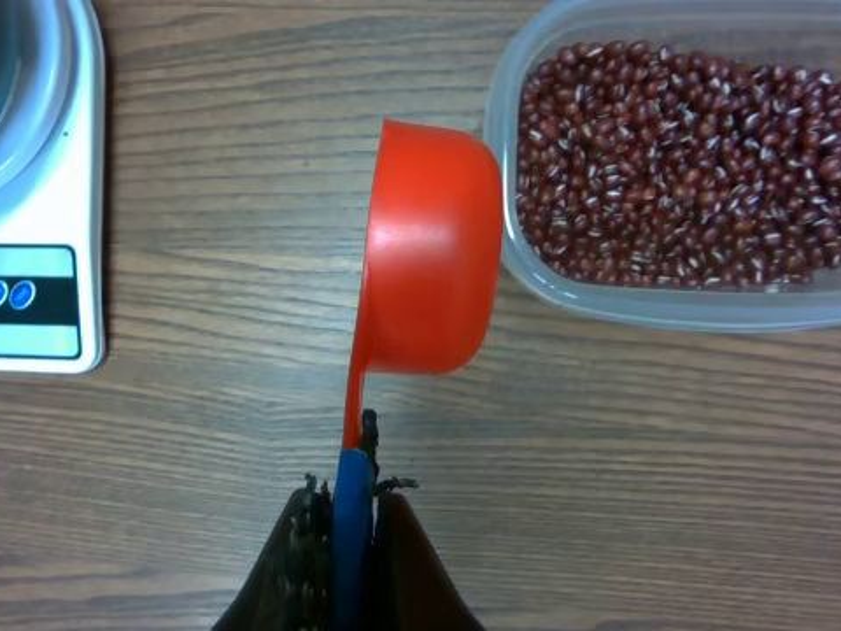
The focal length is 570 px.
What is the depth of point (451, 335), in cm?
11.9
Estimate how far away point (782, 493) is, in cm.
26.2
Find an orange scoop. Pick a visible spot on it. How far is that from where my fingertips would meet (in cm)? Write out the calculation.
Where the fingertips would meet: at (365, 522), depth: about 9.5 cm
Orange scoop: at (435, 225), depth: about 11.3 cm
Forward = object depth - fingertip depth = 11.3 - 9.5 = 1.8 cm
Right of the fingertips: about 1.4 cm
Down from the fingertips: about -5.2 cm
Straight-line distance = sqrt(forward^2 + right^2 + down^2) = sqrt(1.8^2 + 1.4^2 + (-5.2)^2) = 5.7 cm
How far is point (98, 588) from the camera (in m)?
0.292
